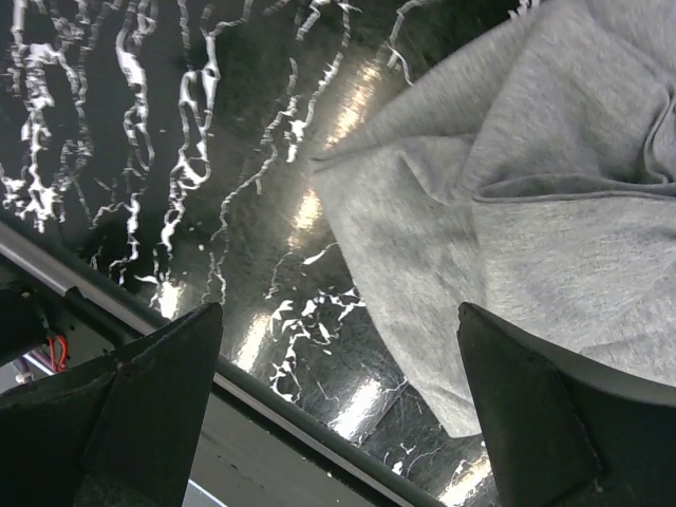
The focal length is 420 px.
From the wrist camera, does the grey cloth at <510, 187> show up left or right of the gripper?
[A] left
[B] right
[B]
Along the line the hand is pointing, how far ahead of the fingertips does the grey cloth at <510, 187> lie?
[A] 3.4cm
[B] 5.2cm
[B]
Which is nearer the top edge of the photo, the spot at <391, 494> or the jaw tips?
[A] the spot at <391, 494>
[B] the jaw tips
[B]
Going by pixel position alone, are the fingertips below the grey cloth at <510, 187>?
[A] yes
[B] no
[A]
